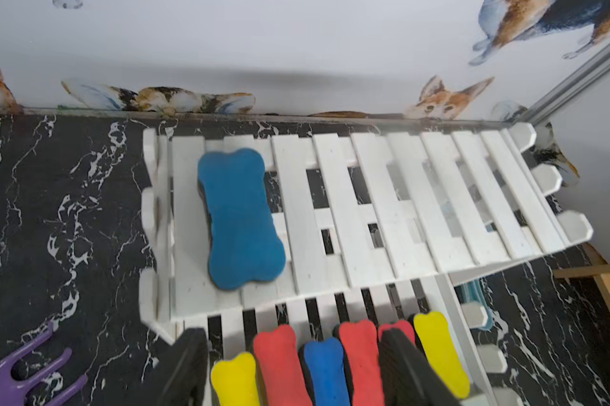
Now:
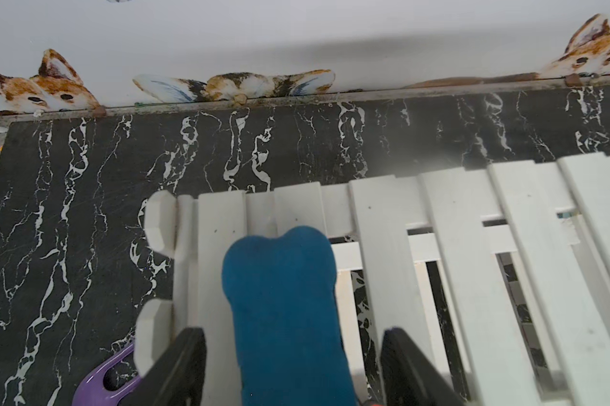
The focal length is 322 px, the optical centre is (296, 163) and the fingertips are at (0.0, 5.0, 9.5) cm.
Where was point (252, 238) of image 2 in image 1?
[214, 152]
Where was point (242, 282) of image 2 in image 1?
[209, 173]
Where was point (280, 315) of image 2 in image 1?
[231, 188]
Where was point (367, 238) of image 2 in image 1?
[282, 171]
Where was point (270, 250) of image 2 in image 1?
[226, 158]
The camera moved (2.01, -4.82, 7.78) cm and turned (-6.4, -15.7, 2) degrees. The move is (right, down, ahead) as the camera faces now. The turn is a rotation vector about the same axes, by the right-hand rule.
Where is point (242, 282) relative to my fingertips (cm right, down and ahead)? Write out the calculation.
In image 1: (209, 173)
Lens distortion: small
With the camera's turn undone = (209, 173) rotated by (6.4, 15.7, -2) degrees = (299, 138)
Shift in y = 138 − 282 = -144 px
Pixels from centre = 138 − 163 = -25 px
Depth = (focal length × move down − pixels from centre × move ahead) ÷ shift = (322 × (-4.82) − (-25) × 7.78) ÷ (-144) = (-1552.04 − (-194.5)) ÷ (-144) = -1357.54 ÷ (-144) = 9.4 cm
Right of the camera ≈ -1.6 cm
Down from the camera ≈ 3.3 cm
Offset = (right, down, depth) − fingertips = (-1.6, 3.3, 9.4) − (0.0, 5.0, 9.5) = (-1.6, -1.7, -0.1) cm
Between the fingers? maybe
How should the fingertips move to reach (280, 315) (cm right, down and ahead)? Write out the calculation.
In image 1: (231, 188)
Lens distortion: small
With the camera's turn undone = (231, 188) rotated by (6.4, 15.7, -2) degrees = (321, 152)
Shift in y = 152 − 315 = -163 px
Pixels from centre = 152 − 163 = -11 px
Depth = (focal length × move down − pixels from centre × move ahead) ÷ shift = (322 × (-4.82) − (-11) × 7.78) ÷ (-163) = (-1552.04 − (-85.58)) ÷ (-163) = -1466.46 ÷ (-163) = 9.0 cm
Right of the camera ≈ -0.4 cm
Down from the camera ≈ 4.0 cm
Offset = (right, down, depth) − fingertips = (-0.4, 4.0, 9.0) − (0.0, 5.0, 9.5) = (-0.4, -1.0, -0.5) cm
Between the fingers? maybe
